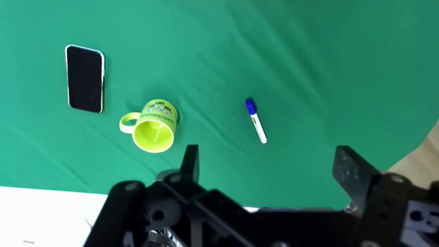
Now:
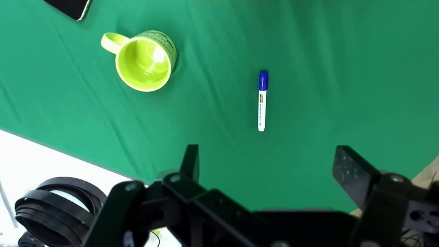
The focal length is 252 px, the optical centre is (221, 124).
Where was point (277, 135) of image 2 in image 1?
[280, 141]
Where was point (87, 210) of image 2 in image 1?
[154, 233]
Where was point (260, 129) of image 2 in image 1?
[263, 142]
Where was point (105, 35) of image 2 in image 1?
[120, 121]
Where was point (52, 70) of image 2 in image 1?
[96, 148]
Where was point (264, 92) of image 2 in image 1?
[255, 114]
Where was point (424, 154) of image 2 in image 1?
[428, 116]
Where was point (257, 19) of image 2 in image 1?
[227, 64]
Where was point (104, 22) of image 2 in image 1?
[117, 107]
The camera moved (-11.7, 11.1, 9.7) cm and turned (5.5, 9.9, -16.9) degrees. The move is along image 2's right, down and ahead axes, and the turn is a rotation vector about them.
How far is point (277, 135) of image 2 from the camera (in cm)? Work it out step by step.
Match in image 1: (280, 141)
Lens distortion: small
Corrected for the turn = (280, 141) rotated by (-5.5, -9.9, 16.9) degrees = (226, 175)
Shift in x = 226 - 277 = -51 px
Pixels from centre = 226 - 221 = 5 px
Depth = (focal length × move right - pixels from centre × move ahead) / shift = (252 × (-11.7) - 5 × 9.7) / (-51) = (-2948.4 - 48.5) / (-51) = -2996.9 / (-51) = 58.8 cm
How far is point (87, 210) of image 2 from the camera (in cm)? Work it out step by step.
Match in image 1: (154, 233)
Lens distortion: small
Corrected for the turn = (154, 233) rotated by (-5.5, -9.9, 16.9) degrees = (63, 238)
Shift in y = 238 - 210 = 28 px
Pixels from centre = 238 - 124 = 114 px
Depth = (focal length × move down - pixels from centre × move ahead) / shift = (252 × 11.1 - 114 × 9.7) / 28 = (2797.2 - 1105.8) / 28 = 1691.4 / 28 = 60.4 cm
